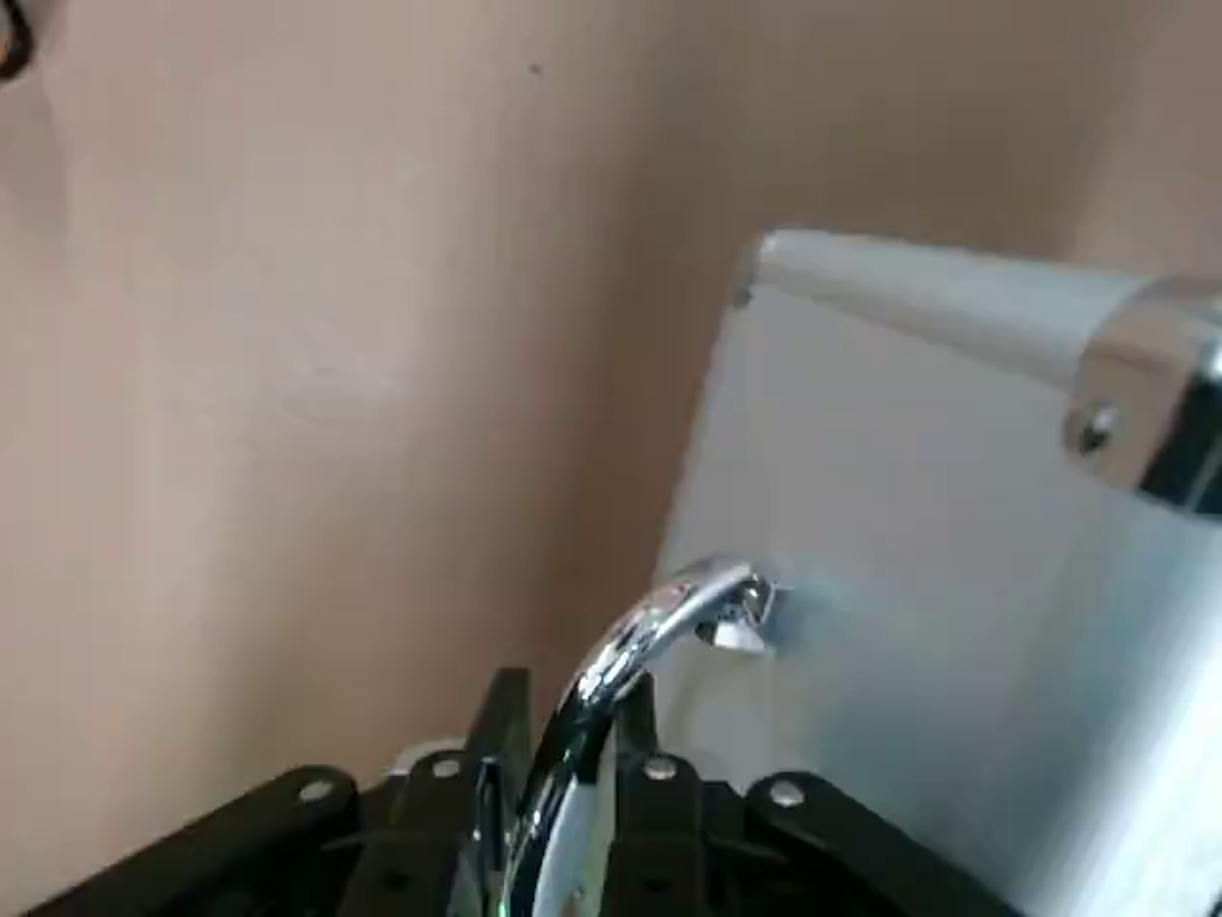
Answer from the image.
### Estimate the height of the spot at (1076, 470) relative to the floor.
about 237 mm

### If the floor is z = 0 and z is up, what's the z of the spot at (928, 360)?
about 196 mm

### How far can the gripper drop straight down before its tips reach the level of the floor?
about 217 mm

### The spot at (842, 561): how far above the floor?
about 195 mm

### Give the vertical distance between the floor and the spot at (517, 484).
about 0 mm

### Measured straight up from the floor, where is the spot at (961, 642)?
about 231 mm

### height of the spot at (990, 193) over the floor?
about 0 mm

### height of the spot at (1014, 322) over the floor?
about 213 mm

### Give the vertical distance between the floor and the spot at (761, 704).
about 187 mm

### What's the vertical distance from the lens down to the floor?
about 350 mm

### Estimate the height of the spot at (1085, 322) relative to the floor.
about 226 mm

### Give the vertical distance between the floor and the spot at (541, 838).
about 246 mm

